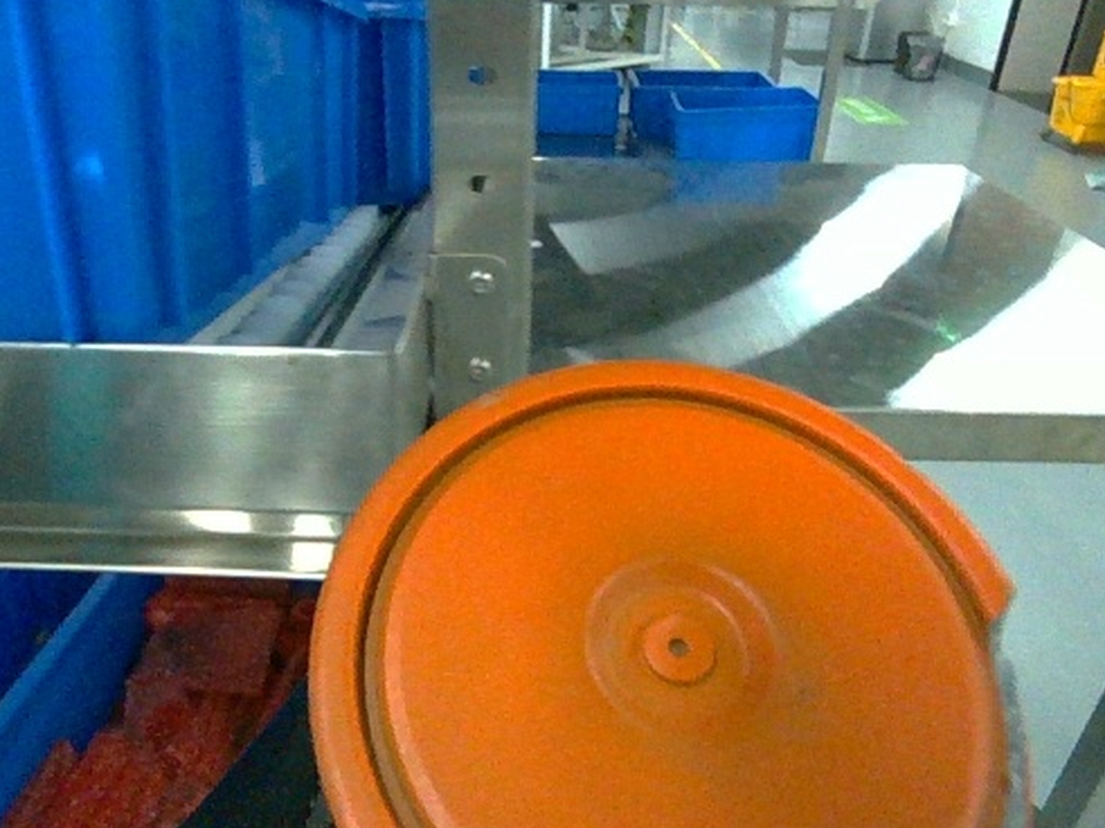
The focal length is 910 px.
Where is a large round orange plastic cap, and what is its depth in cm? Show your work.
Location: (656, 680)
Opposite edges: (313, 651), (991, 651)
Span in the image = 991 − 313 = 678 px
Real span ≈ 4.9 cm
Depth = focal length × real span / span in the image = 910 × 4.9 / 678 = 6.6 cm
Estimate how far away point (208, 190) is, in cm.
40.7
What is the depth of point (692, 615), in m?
0.065
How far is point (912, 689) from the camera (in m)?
0.064
